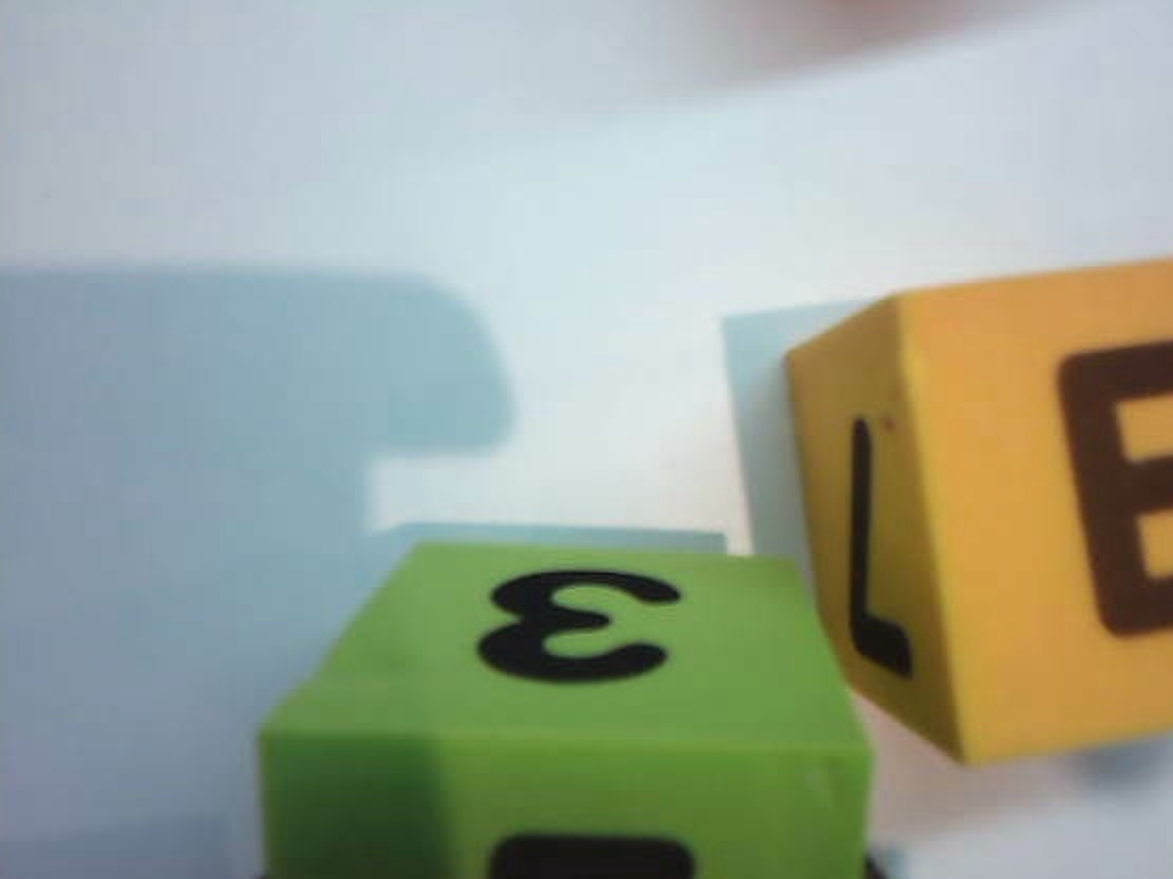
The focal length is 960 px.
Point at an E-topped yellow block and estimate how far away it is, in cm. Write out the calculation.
Location: (1070, 470)
Endpoints: (1051, 275), (1112, 740)
Apparent size = sqrt((1112 - 1051)^2 + (740 - 275)^2) = 469 px
Physical size: about 5.1 cm
Distance = focal length * physical size / apparent size = 960 * 5.1 / 469 = 10.4 cm
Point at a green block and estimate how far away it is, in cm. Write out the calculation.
Location: (554, 763)
Endpoints: (263, 760), (867, 760)
Apparent size = 867 - 263 = 604 px
Physical size: about 4.9 cm
Distance = focal length * physical size / apparent size = 960 * 4.9 / 604 = 7.8 cm
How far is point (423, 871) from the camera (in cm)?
7.9
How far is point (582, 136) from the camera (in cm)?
14.9
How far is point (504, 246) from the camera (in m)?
0.15
